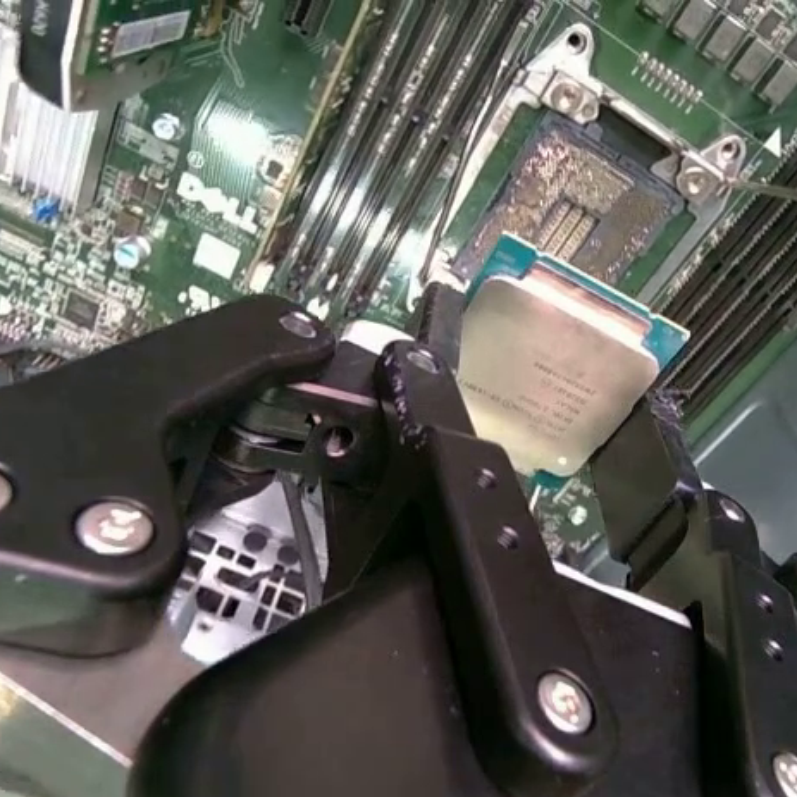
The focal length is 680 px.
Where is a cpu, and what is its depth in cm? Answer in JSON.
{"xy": [553, 353], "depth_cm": 14.2}
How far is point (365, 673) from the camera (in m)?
0.063
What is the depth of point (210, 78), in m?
0.197
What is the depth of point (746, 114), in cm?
19.7
